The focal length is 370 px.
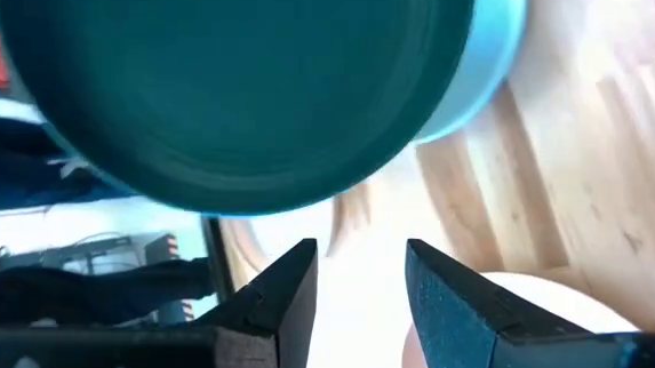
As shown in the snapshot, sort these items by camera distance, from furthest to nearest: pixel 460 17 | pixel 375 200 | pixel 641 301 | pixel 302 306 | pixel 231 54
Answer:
1. pixel 375 200
2. pixel 641 301
3. pixel 231 54
4. pixel 460 17
5. pixel 302 306

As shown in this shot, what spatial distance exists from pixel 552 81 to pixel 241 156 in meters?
0.22

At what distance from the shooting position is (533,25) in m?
0.26

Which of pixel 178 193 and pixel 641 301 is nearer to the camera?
pixel 178 193

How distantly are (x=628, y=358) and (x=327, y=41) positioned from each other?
0.16 meters

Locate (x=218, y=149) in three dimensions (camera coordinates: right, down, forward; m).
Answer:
(-0.052, -0.017, 0.177)

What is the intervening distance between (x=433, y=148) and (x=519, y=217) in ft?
0.29

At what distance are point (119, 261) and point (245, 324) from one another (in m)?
3.52

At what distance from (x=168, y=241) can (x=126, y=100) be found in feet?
8.75

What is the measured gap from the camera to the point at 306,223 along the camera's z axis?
418mm

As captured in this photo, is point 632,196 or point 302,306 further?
point 632,196

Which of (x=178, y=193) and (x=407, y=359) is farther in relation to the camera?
(x=407, y=359)

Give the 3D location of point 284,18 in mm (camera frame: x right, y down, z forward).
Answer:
(-20, -75, 170)

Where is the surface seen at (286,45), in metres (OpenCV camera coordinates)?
(-0.019, -0.064, 0.171)

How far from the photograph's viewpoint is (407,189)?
333 mm

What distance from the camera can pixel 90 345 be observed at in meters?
0.04

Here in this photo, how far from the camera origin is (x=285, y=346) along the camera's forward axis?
2.43 inches

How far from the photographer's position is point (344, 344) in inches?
15.49

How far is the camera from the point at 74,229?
3.65 meters

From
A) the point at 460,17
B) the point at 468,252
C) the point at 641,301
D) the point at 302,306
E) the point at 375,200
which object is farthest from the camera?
the point at 375,200

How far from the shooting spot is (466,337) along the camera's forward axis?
0.225ft

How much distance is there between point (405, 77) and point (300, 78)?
48mm

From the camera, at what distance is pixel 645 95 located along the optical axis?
0.728 feet
